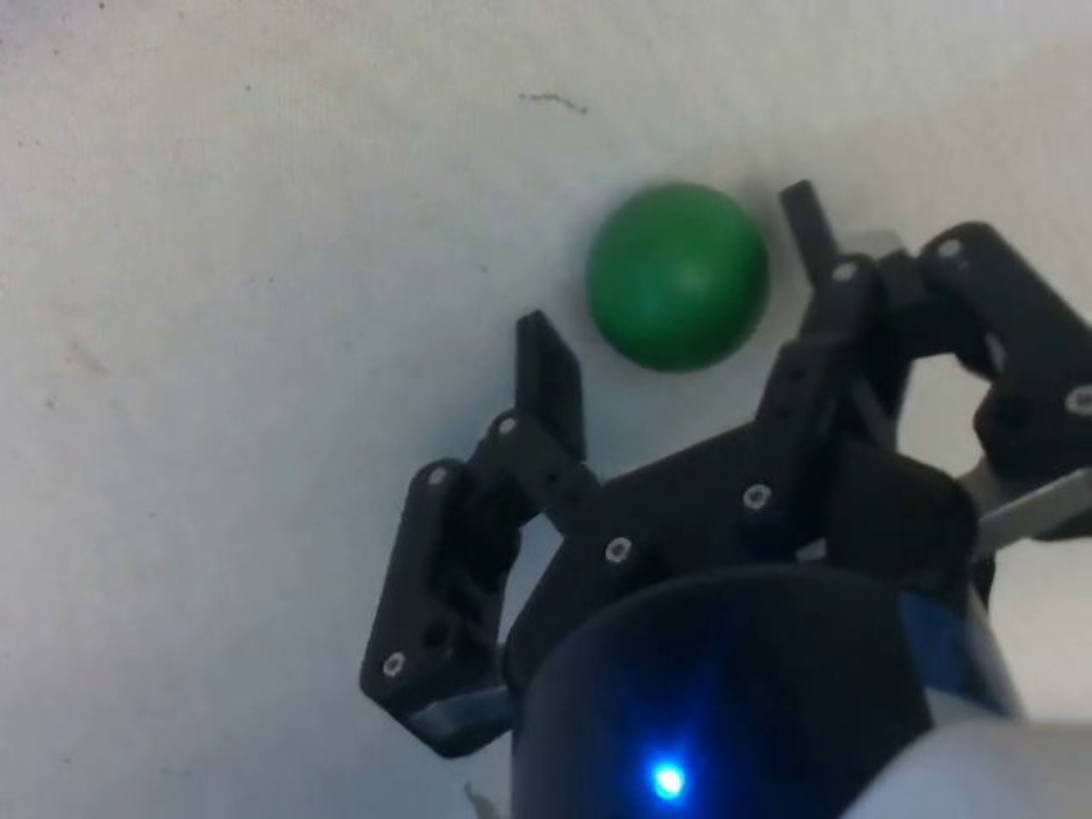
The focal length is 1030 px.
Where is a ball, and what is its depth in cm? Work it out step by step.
Location: (676, 275)
Opposite edges: (677, 183), (677, 372)
Span in pixels = 372 - 183 = 189 px
Real span ≈ 4.5 cm
Distance = focal length × real span / span in pixels = 1030 × 4.5 / 189 = 24.5 cm
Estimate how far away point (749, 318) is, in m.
0.246
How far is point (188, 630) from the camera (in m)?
0.325
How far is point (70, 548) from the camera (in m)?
0.297
